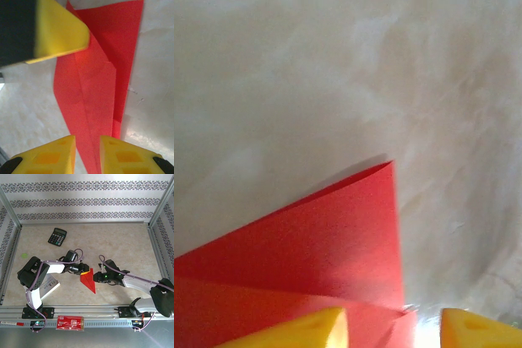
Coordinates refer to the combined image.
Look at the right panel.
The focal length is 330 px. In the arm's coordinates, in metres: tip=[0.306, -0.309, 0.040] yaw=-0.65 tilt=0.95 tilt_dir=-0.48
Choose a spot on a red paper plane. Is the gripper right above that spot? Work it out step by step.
Red paper plane: at (320, 243)
Where the gripper would land: (335, 295)
Error right in the image ≈ -0.005 m
Error up in the image ≈ 0.019 m
Image right, in the arm's axes = (cos(yaw), sin(yaw)) = (cos(-0.65), sin(-0.65)) = (0.796, -0.605)
Image up, in the arm's axes = (-sin(yaw), cos(yaw)) = (0.605, 0.796)
Move = error right × image right + error up × image up = -0.005 × (0.796, -0.605) + 0.019 × (0.605, 0.796) = (0.008, 0.018) m
New position = tip + move = (0.306, -0.309) + (0.008, 0.018) = (0.314, -0.291) m
Length of the move = √(0.008² + 0.018²) = 0.01970 m
Lined up (within 0.02 m)? 0.01970 < 0.02, so yes
